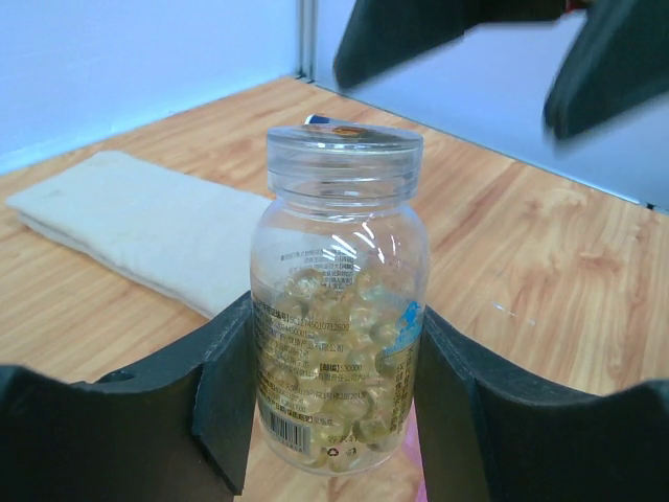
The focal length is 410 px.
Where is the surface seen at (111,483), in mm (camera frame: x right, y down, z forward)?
(-31, 31, 54)

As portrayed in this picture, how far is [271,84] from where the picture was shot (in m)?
0.731

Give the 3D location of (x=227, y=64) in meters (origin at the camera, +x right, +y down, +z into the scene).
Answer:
(-0.193, -0.324, 0.689)

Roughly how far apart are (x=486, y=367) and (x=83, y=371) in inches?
12.09

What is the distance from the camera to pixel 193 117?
60.9 cm

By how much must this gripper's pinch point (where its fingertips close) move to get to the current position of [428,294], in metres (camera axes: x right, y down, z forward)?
(0.081, 0.018, 0.227)

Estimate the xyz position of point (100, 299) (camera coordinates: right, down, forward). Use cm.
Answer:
(-20.4, 3.8, 34.4)

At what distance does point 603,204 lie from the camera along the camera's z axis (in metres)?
0.518

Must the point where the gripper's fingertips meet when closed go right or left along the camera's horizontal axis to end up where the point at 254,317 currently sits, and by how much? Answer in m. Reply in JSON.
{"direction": "left", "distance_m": 0.024}

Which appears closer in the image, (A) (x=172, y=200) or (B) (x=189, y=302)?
(B) (x=189, y=302)

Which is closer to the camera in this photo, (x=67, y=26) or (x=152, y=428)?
(x=152, y=428)

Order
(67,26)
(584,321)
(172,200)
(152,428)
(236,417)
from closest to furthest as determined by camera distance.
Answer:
1. (152,428)
2. (236,417)
3. (584,321)
4. (172,200)
5. (67,26)

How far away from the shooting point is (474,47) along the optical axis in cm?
63.2

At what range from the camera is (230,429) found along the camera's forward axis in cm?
9.9

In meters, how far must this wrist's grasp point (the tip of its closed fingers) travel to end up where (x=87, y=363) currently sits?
0.247

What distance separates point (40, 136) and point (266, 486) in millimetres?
510

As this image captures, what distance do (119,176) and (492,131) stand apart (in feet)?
1.851

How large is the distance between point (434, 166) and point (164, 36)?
42.8 centimetres

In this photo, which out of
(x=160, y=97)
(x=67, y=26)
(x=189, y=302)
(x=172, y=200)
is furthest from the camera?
(x=160, y=97)

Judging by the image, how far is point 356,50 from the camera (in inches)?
6.02

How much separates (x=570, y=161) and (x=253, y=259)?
0.669 m

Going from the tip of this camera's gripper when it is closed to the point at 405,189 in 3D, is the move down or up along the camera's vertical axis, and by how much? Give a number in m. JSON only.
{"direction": "up", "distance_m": 0.033}

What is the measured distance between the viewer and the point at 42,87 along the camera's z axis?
0.485 m

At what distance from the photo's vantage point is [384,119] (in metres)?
0.655

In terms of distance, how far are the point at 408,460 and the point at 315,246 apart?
226 mm

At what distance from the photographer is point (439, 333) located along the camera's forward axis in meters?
0.109
